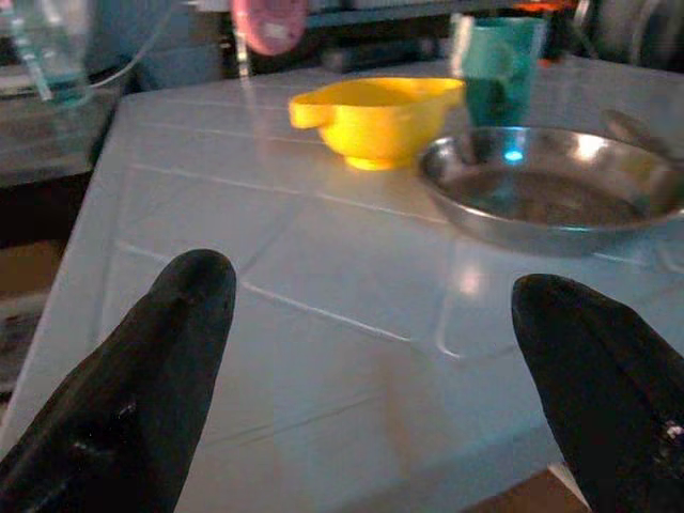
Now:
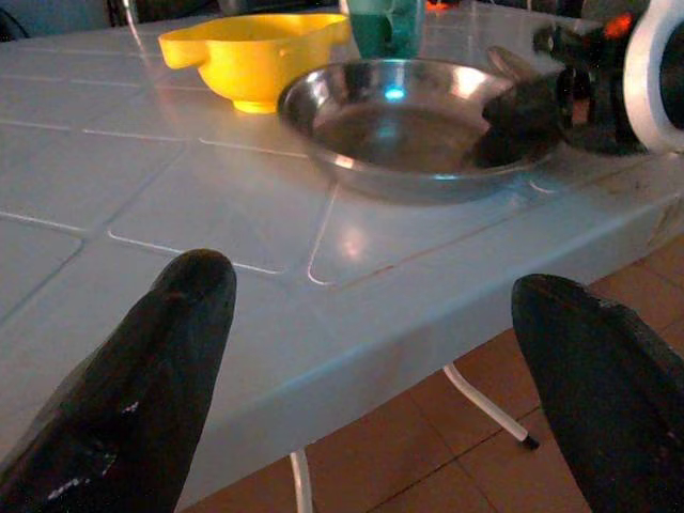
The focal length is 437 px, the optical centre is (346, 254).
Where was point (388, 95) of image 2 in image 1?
[503, 159]
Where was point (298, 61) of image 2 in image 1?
[417, 124]
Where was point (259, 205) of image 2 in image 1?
[382, 266]
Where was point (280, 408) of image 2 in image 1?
[424, 488]
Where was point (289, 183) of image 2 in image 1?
[409, 244]
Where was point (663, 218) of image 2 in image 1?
out of view
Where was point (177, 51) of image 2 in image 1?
[304, 114]
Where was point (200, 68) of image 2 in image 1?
[322, 128]
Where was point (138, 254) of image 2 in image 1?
[272, 307]
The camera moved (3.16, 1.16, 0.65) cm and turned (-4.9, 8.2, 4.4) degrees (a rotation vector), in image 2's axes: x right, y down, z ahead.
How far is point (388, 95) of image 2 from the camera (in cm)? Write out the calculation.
Match in image 1: (503, 159)
Lens distortion: small
Without the rotation = (503, 159) rotated by (4.9, -8.2, -4.4) degrees = (429, 114)
Shift in x = 429 − 388 = 41 px
Pixels from centre = 429 − 346 = 83 px
Depth = (focal length × move right − pixels from centre × move ahead) ÷ shift = (437 × 3.16 − 83 × 0.65) ÷ 41 = (1380.92 − 53.95) ÷ 41 = 1326.97 ÷ 41 = 32.4 cm
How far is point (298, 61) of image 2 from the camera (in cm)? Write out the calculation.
Match in image 1: (417, 124)
Lens distortion: small
Without the rotation = (417, 124) rotated by (4.9, -8.2, -4.4) degrees = (343, 81)
Shift in x = 343 − 298 = 45 px
Pixels from centre = 343 − 346 = -3 px
Depth = (focal length × move right − pixels from centre × move ahead) ÷ shift = (437 × 3.16 − (-3) × 0.65) ÷ 45 = (1380.92 − (-1.95)) ÷ 45 = 1382.87 ÷ 45 = 30.7 cm
